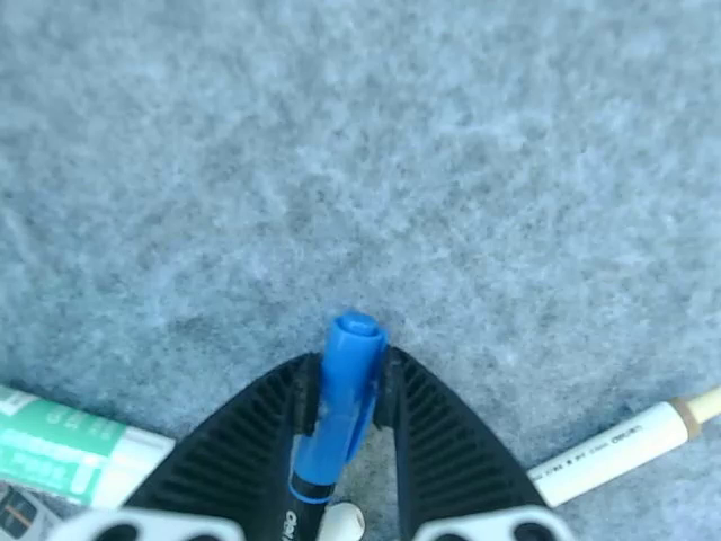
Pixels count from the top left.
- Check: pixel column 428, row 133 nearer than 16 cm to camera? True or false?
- True
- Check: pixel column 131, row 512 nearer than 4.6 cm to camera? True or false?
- False
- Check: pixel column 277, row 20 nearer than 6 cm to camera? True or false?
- False
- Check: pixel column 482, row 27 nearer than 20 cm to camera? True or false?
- True
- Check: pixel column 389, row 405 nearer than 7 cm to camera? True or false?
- False
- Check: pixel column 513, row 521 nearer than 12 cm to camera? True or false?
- True
